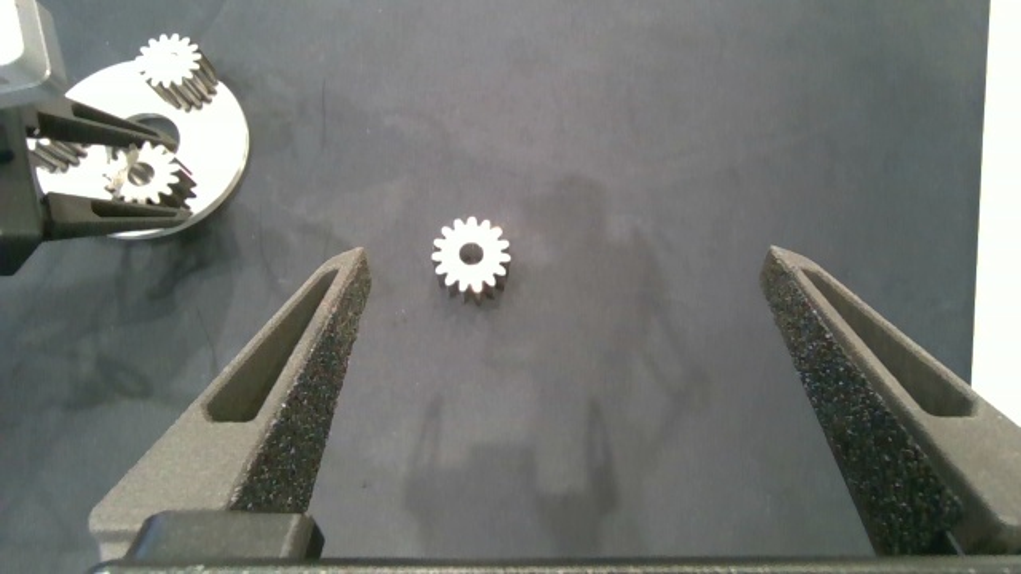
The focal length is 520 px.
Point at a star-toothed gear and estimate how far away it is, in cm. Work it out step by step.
Position in the image: (150, 177)
Opposite edges: (112, 169), (192, 178)
Span in the image = sqrt((192 - 112)**2 + (178 - 169)**2) = 81 px
True span ~ 5.0 cm
Depth = focal length * true span / span in the image = 520 * 5.0 / 81 = 32.1 cm
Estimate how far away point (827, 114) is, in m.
0.41
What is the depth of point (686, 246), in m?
0.37
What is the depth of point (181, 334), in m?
0.34
